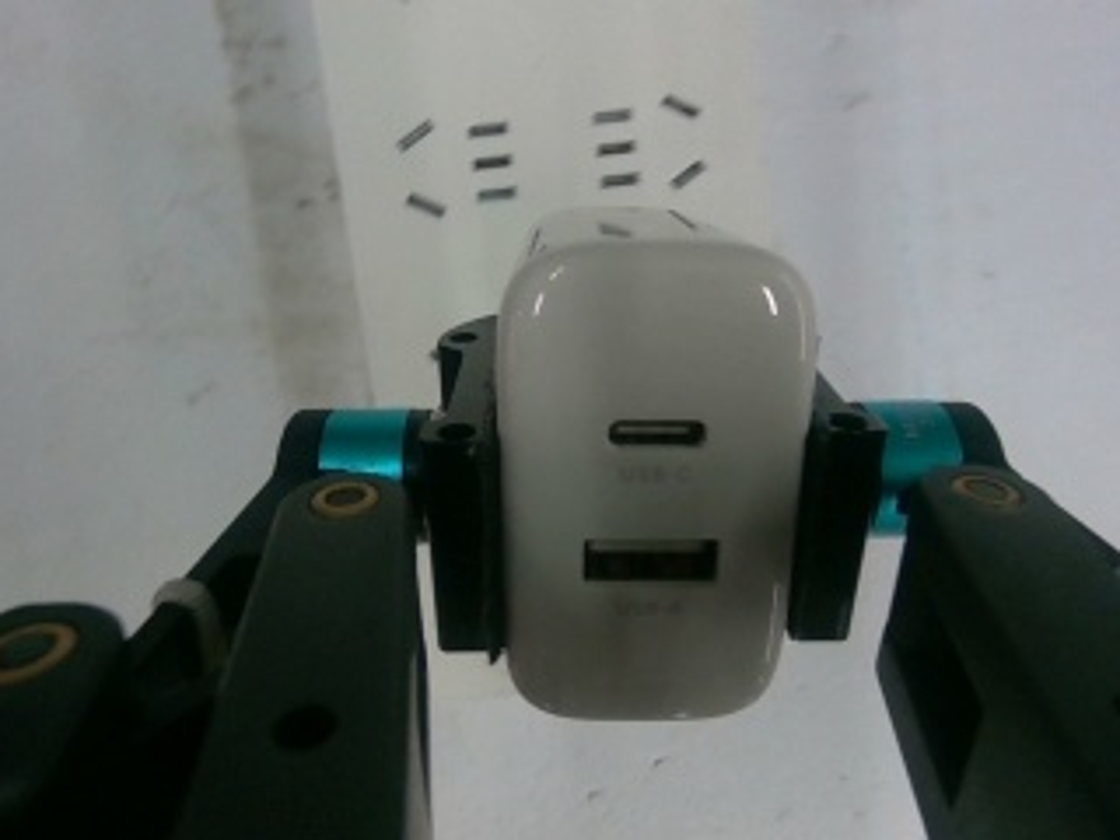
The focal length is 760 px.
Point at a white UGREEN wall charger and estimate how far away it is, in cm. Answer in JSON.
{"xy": [656, 323], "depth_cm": 7.4}
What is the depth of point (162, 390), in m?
0.18
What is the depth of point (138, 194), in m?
0.17
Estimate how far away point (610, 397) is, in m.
0.07
